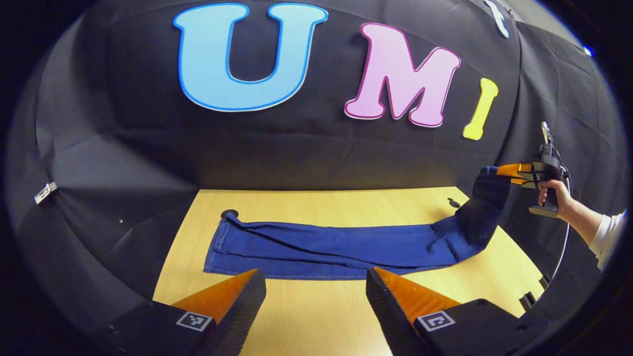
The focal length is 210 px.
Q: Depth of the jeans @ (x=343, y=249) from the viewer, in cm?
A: It's roughly 52.0 centimeters from the lens.
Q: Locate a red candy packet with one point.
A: I can't see the red candy packet here.
